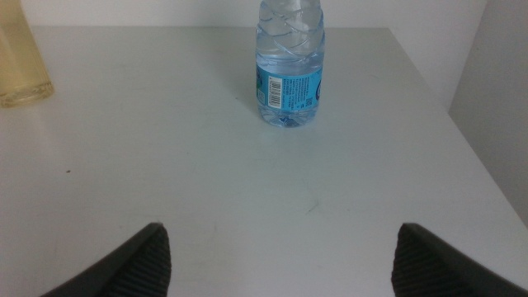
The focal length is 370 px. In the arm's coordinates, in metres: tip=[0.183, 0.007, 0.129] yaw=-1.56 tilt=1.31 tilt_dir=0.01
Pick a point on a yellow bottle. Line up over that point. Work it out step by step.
Yellow bottle: at (20, 57)
Going straight down, the gripper lands: below the picture
Gap right in the picture ≈ -0.267 m
Gap up in the picture ≈ 0.299 m
Picture right, in the arm's axes = (cos(yaw), sin(yaw)) = (cos(-1.56), sin(-1.56)) = (0.011, -1.000)
Picture up, in the arm's axes = (-sin(yaw), cos(yaw)) = (1.000, 0.011)
Move = gap right × picture right + gap up × picture up = -0.267 × (0.011, -1.000) + 0.299 × (1.000, 0.011) = (0.296, 0.270) m
Target = tip + move = (0.183, 0.007) + (0.296, 0.270) = (0.479, 0.277) m
Distance to move = √(0.296² + 0.270²) = 0.401 m
Already lined up (within 0.02 m)? 0.401 ≥ 0.02, so no
